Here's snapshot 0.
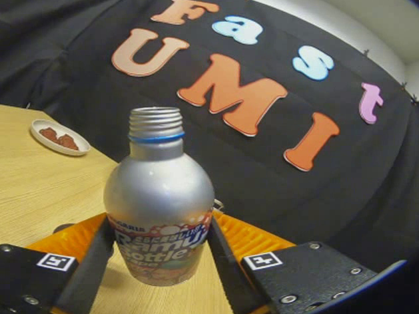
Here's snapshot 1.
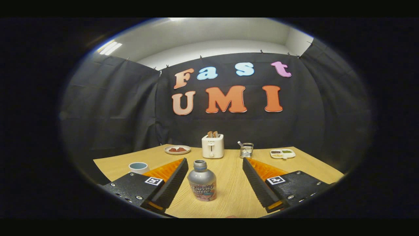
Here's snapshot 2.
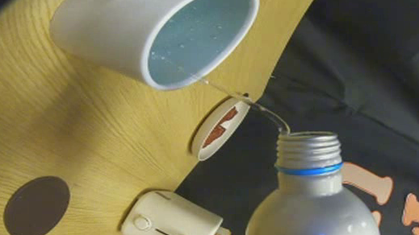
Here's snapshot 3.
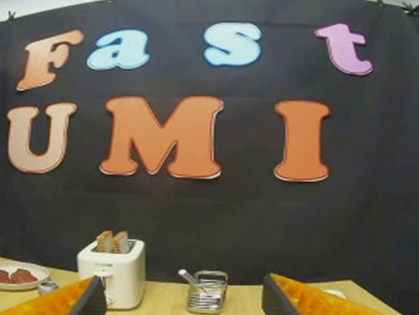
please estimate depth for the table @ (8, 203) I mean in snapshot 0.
0.219 m

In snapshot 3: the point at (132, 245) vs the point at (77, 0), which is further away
The point at (77, 0)

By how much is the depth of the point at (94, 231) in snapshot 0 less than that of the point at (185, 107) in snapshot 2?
0.317 m

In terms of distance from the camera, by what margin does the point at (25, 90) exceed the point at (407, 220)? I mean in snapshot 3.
0.154 m

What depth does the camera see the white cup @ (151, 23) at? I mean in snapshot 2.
0.082 m

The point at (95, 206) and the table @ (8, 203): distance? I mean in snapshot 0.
0.190 m

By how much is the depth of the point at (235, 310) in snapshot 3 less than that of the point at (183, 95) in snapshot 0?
0.189 m

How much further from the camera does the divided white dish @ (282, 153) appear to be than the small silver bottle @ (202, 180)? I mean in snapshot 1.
0.319 m

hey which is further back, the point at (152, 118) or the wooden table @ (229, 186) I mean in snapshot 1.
The point at (152, 118)

